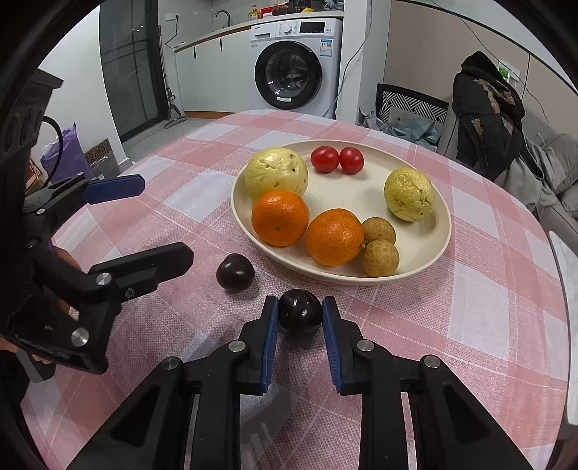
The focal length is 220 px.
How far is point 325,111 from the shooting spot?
4.208 ft

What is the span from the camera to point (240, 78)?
1409 mm

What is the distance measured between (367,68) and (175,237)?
65.39 inches

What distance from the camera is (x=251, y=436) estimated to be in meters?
0.087

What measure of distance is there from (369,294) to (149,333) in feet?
0.526

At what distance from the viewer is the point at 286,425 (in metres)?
0.093

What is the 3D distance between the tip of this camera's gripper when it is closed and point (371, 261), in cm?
5.4

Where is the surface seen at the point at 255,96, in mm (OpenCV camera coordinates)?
(-351, -1243, 1474)

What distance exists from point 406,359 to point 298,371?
2.60 inches

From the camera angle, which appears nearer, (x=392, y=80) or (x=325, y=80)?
(x=325, y=80)

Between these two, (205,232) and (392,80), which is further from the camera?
(392,80)

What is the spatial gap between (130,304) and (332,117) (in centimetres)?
154.6

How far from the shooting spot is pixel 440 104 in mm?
1190

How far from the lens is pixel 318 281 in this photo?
0.155m

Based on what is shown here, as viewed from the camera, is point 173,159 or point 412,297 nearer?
point 412,297

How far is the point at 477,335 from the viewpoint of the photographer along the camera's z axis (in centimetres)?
11.9

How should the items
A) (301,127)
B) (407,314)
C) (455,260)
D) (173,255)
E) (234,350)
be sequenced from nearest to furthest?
(234,350)
(173,255)
(407,314)
(455,260)
(301,127)

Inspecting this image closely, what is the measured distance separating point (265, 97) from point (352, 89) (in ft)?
1.952

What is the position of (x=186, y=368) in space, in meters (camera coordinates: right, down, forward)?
(-0.042, 0.045, 0.067)

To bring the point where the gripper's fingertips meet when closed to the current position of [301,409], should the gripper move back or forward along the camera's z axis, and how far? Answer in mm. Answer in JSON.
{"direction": "back", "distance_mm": 30}

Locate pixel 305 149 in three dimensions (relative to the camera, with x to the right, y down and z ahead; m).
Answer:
(0.009, -0.120, 0.248)

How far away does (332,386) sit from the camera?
108 millimetres

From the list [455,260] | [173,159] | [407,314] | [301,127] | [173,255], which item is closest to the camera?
[173,255]

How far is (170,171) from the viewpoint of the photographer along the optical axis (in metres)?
0.261

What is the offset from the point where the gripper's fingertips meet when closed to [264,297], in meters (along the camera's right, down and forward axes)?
(-0.024, -0.004, 0.017)

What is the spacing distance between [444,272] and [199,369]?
0.615ft

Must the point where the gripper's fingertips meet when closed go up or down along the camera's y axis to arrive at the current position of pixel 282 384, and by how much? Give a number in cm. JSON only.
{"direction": "down", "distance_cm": 4.0}
